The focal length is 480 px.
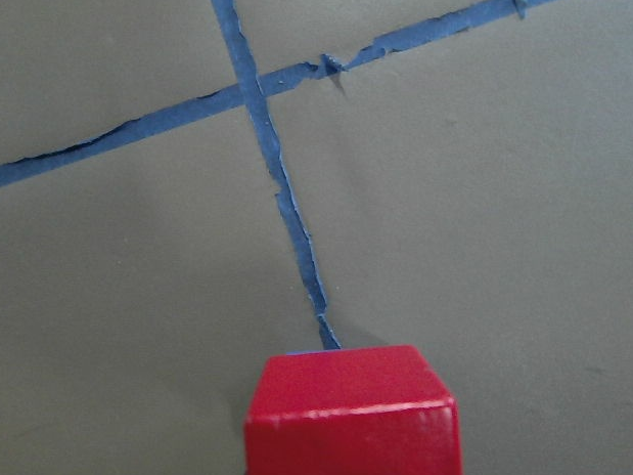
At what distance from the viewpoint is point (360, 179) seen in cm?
21.4

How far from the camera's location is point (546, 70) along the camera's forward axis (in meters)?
0.212

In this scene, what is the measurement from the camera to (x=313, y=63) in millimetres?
215

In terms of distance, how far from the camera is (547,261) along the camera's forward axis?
21.1 cm

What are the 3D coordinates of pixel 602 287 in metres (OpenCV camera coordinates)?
(0.127, 0.022, 0.210)

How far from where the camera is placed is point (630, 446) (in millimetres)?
208

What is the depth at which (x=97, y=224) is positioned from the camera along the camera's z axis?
0.711 feet

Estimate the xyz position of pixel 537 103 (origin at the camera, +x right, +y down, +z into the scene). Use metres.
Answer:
(0.099, -0.060, 0.212)

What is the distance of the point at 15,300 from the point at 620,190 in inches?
10.90

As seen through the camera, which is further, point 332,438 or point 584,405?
point 584,405

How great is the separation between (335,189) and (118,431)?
147mm

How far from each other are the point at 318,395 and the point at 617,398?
158 millimetres

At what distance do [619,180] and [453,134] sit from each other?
0.076 meters

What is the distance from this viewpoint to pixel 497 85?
0.698 ft

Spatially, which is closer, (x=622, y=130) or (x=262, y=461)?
(x=262, y=461)

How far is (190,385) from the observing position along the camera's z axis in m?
0.214

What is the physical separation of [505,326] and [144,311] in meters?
0.162

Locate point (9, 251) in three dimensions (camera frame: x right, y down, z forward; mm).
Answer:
(-140, 6, 218)

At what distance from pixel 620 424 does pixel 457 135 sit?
14.7 cm

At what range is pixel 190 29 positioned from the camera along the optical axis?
21.7 cm

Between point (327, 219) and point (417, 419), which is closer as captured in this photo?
point (417, 419)
